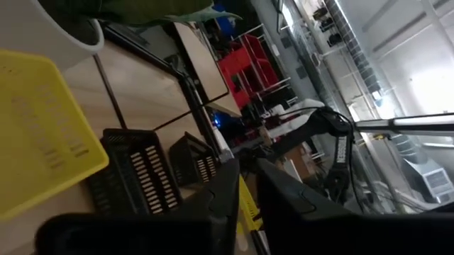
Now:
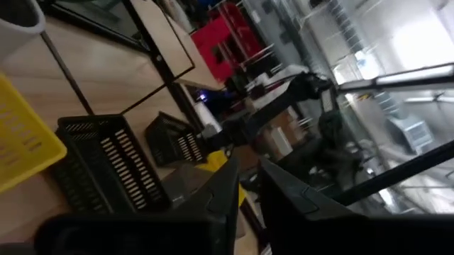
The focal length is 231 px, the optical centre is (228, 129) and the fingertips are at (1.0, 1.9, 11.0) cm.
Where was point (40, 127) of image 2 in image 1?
[89, 135]
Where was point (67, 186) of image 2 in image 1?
[100, 196]
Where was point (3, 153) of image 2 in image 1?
[51, 156]
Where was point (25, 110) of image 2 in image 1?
[80, 119]
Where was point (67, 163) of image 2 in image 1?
[104, 173]
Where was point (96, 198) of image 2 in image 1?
[128, 212]
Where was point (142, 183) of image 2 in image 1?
[165, 201]
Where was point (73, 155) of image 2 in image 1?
[112, 165]
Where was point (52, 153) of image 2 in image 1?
[97, 161]
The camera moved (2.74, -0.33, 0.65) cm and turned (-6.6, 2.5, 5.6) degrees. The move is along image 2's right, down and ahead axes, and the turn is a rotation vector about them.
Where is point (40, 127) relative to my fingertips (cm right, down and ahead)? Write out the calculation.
In image 1: (89, 135)
Lens distortion: small
With the camera's turn undone = (89, 135) rotated by (6.6, -2.5, -5.6) degrees = (75, 123)
Shift in x = 75 − 40 = 35 px
Pixels from centre = 75 − 228 = -153 px
Depth = (focal length × move right − pixels from centre × move ahead) ÷ shift = (231 × 2.74 − (-153) × 0.65) ÷ 35 = (632.94 − (-99.45)) ÷ 35 = 732.39 ÷ 35 = 20.9 cm
Right of the camera ≈ -17.3 cm
Down from the camera ≈ -0.2 cm
Offset = (right, down, depth) − fingertips = (-17.3, -0.2, 20.9) − (1.0, 1.9, 11.0) = (-18.3, -2.1, 9.9) cm
Between the fingers? no
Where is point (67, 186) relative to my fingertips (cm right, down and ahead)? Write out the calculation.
In image 1: (100, 196)
Lens distortion: small
With the camera's turn undone = (100, 196) rotated by (6.6, -2.5, -5.6) degrees = (96, 182)
Shift in x = 96 − 67 = 29 px
Pixels from centre = 96 − 228 = -132 px
Depth = (focal length × move right − pixels from centre × move ahead) ÷ shift = (231 × 2.74 − (-132) × 0.65) ÷ 29 = (632.94 − (-85.8)) ÷ 29 = 718.74 ÷ 29 = 24.8 cm
Right of the camera ≈ -17.6 cm
Down from the camera ≈ 6.2 cm
Offset = (right, down, depth) − fingertips = (-17.6, 6.2, 24.8) − (1.0, 1.9, 11.0) = (-18.6, 4.3, 13.8) cm
Between the fingers? no
